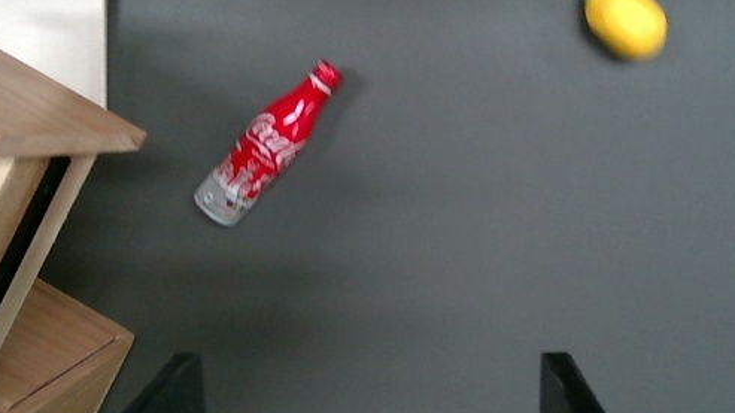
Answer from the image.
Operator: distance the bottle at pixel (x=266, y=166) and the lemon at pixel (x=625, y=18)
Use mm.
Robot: 366mm
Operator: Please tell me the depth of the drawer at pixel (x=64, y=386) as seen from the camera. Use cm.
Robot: 52.7cm
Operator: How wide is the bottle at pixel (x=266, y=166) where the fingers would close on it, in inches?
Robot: 2.2in
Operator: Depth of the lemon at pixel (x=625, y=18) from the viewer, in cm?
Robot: 52.4cm
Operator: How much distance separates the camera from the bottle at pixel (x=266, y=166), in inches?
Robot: 22.2in
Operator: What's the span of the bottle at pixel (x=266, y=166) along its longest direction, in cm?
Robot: 19.4cm
